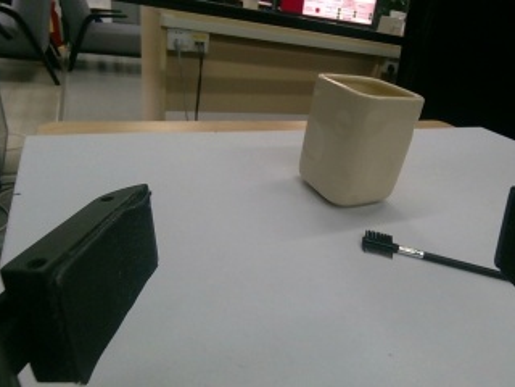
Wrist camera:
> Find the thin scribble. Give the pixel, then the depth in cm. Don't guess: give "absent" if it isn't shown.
absent
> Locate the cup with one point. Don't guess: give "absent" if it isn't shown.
column 358, row 137
